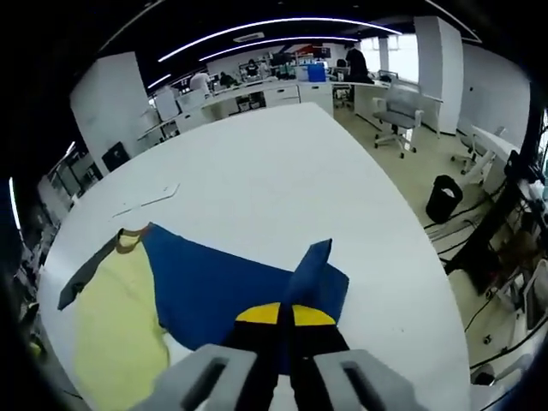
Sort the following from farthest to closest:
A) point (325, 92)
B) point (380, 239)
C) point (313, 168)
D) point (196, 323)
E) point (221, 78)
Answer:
point (221, 78), point (325, 92), point (313, 168), point (380, 239), point (196, 323)

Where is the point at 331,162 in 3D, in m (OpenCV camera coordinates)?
(0.100, -0.116, 0.345)

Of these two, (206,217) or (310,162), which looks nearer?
(206,217)

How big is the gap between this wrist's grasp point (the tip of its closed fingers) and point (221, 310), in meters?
0.105

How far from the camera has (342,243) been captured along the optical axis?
222 mm

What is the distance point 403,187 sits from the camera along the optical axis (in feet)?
4.293

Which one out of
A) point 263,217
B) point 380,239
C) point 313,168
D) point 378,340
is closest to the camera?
point 378,340

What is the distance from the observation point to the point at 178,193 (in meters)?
0.370

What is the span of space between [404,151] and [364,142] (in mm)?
525

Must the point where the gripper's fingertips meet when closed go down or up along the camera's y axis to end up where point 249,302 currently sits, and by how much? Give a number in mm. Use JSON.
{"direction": "down", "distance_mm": 36}

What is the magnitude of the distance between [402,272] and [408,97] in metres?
2.467

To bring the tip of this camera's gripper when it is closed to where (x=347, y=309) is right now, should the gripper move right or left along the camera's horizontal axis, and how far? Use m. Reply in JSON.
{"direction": "right", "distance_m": 0.058}

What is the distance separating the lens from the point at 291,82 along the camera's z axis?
5.989ft

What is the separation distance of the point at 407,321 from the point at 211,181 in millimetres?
420

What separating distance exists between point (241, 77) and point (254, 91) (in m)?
3.728

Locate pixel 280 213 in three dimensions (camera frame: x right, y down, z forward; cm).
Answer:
(-0.3, -0.9, 27.4)

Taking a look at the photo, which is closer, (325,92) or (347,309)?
(347,309)

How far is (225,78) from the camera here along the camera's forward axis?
3634mm

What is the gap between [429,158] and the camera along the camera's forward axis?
156.8 cm

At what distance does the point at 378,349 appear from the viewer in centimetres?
12.9

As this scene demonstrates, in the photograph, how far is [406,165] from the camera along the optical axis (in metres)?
1.512

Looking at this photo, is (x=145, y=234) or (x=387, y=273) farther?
(x=145, y=234)

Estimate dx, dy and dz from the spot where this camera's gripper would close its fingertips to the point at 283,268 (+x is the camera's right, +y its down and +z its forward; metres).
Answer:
(-0.009, 0.004, 0.085)

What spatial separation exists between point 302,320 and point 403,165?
200.3 centimetres

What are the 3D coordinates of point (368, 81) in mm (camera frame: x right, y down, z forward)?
(1092, -1746, 1596)

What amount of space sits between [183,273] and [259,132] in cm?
46.8

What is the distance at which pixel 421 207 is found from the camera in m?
1.137
